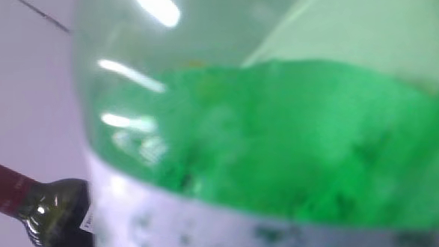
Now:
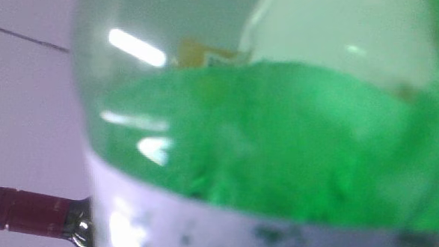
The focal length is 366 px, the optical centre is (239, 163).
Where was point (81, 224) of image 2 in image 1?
[39, 208]
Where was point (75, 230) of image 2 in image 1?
[31, 213]
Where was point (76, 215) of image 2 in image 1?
[37, 198]
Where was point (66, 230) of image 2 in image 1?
[23, 211]
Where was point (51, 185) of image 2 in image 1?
[8, 157]
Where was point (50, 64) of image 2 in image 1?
[44, 39]
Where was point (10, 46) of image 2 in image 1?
[8, 9]
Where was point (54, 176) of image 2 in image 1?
[14, 149]
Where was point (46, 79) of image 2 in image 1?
[36, 52]
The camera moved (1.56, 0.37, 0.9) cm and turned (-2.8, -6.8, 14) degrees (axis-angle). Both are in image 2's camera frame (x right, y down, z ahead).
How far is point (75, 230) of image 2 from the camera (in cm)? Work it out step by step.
Same point in image 1: (31, 213)
Lens distortion: small
With the camera's turn undone = (31, 213) rotated by (2.8, 6.8, -14) degrees = (101, 233)
Shift in x = 101 - 75 = 26 px
Pixels from centre = 101 - 239 = -138 px
Depth = (focal length * move right - pixels from centre * move ahead) / shift = (366 * 1.56 - (-138) * 0.9) / 26 = (570.96 - (-124.2)) / 26 = 695.16 / 26 = 26.7 cm
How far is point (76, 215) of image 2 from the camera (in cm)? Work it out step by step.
Same point in image 1: (37, 198)
Lens distortion: small
With the camera's turn undone = (37, 198) rotated by (2.8, 6.8, -14) degrees = (102, 219)
Shift in x = 102 - 76 = 26 px
Pixels from centre = 102 - 239 = -137 px
Depth = (focal length * move right - pixels from centre * move ahead) / shift = (366 * 1.56 - (-137) * 0.9) / 26 = (570.96 - (-123.3)) / 26 = 694.26 / 26 = 26.7 cm
